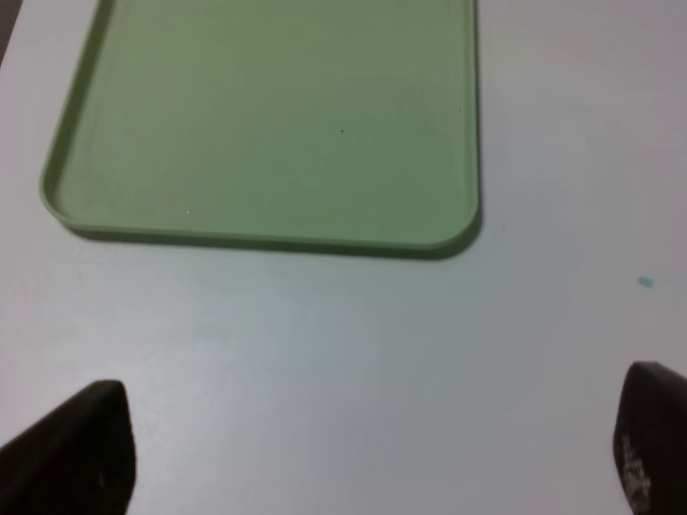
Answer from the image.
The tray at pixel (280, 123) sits 31.7 cm from the gripper's fingertips.
